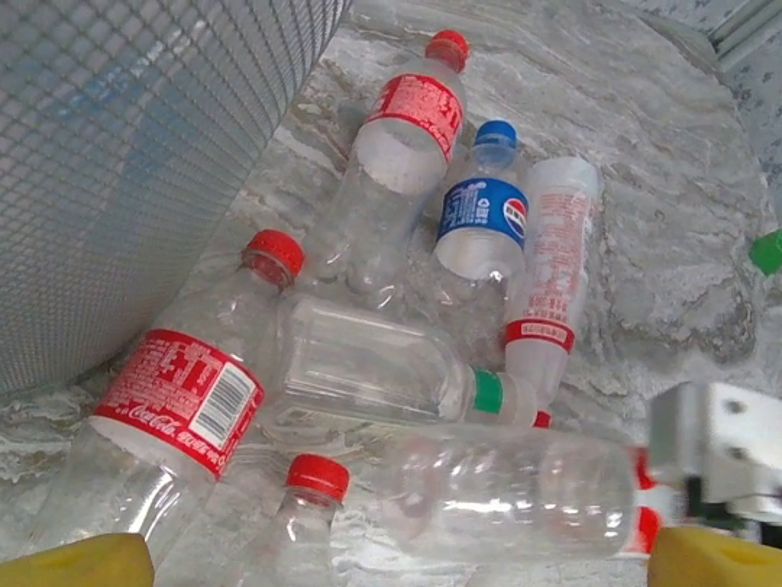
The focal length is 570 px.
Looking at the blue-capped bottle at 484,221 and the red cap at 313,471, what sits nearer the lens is the red cap.
